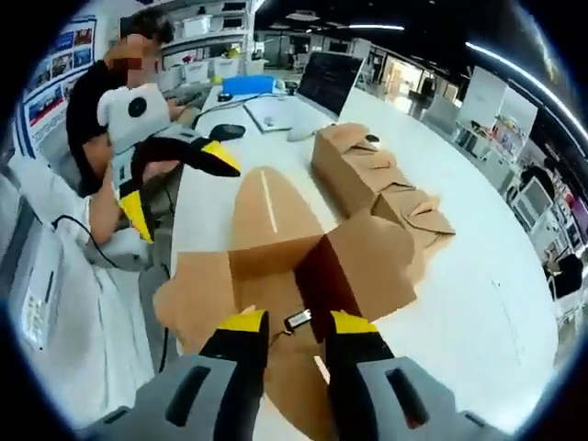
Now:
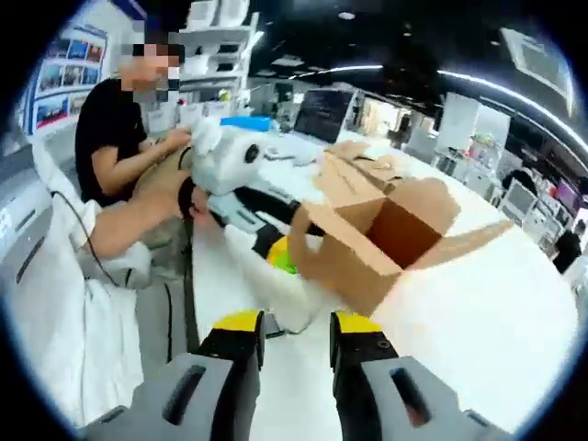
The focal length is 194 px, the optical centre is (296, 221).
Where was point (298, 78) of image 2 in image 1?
[314, 32]
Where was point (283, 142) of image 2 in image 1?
[281, 110]
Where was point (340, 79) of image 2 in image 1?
[361, 35]
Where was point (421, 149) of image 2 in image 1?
[442, 117]
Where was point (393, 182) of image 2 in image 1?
[385, 193]
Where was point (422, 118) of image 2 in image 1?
[446, 84]
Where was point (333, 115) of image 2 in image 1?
[339, 81]
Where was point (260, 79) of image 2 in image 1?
[273, 32]
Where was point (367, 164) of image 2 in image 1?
[361, 161]
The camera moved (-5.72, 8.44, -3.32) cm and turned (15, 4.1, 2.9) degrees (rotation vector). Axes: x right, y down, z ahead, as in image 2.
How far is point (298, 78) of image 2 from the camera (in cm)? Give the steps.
Same point in image 1: (314, 32)
Lens distortion: too large to triangulate
Estimated depth: about 446.8 cm
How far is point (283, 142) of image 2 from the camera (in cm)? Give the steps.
Same point in image 1: (281, 110)
Lens distortion: too large to triangulate
Estimated depth: about 73.0 cm
